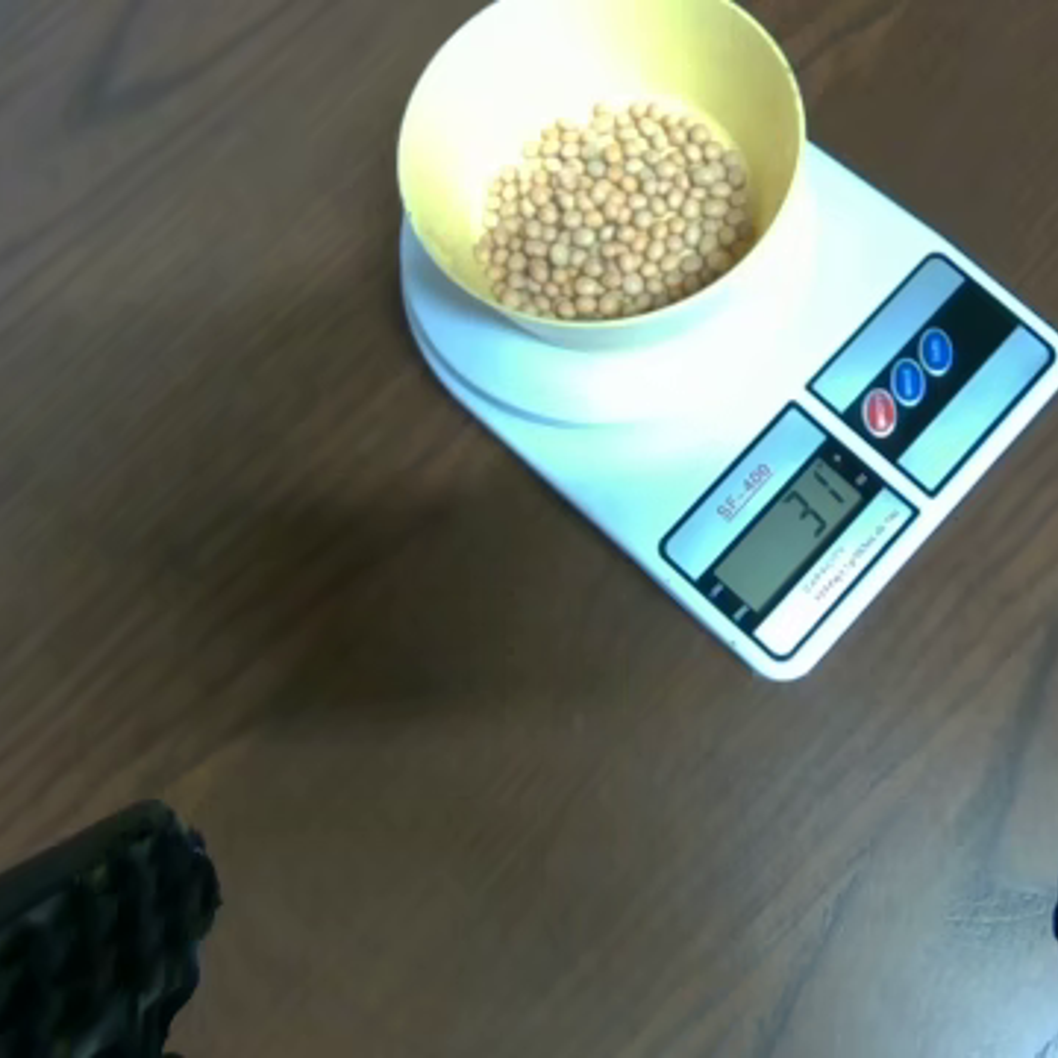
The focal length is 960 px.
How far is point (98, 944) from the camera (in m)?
0.084
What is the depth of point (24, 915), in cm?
7.4
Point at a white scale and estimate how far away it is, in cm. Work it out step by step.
Pixel: (768, 445)
Edges: (567, 496), (851, 174)
Span in pixels = √((851 − 567)² + (496 − 174)²) = 429 px
True span ≈ 15.1 cm
Distance from the camera = focal length × true span ÷ span in pixels = 960 × 15.1 ÷ 429 = 33.8 cm
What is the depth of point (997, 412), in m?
0.315
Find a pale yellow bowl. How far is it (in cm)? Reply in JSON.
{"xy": [548, 57], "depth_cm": 30.8}
